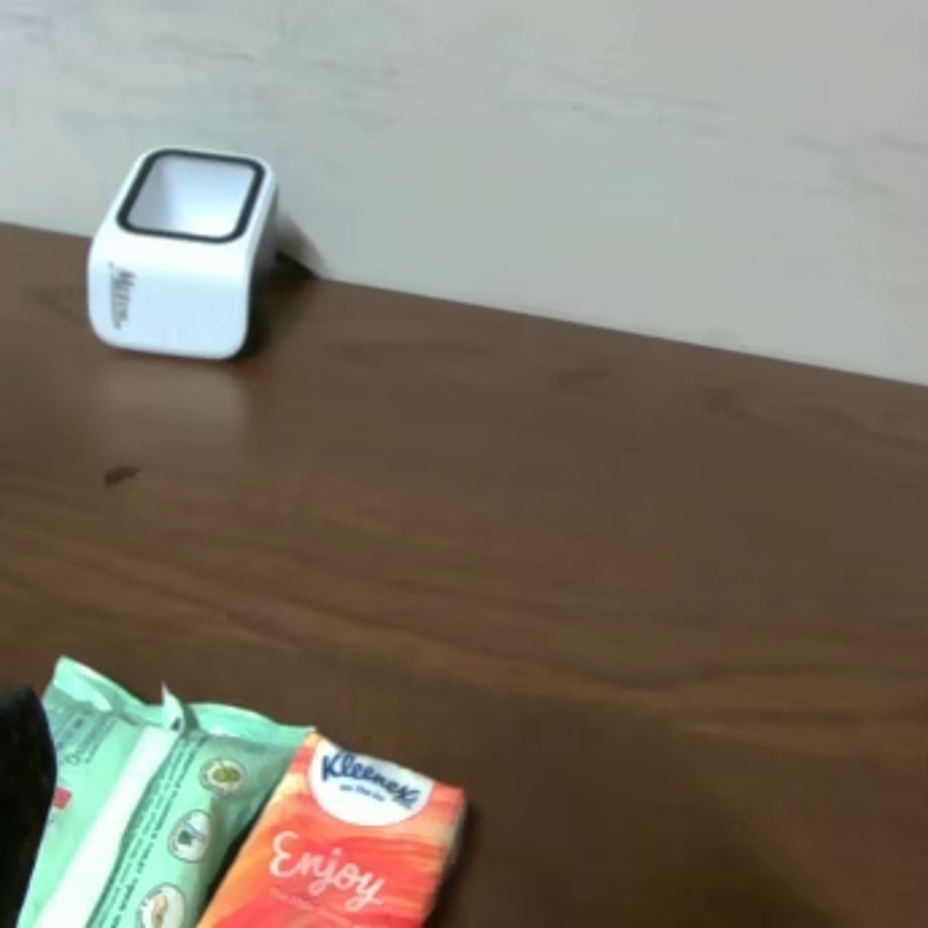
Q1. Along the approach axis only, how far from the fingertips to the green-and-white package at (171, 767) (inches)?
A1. 4.1

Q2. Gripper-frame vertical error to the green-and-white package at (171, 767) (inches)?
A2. down: 4.2

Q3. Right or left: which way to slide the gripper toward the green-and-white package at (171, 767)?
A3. left

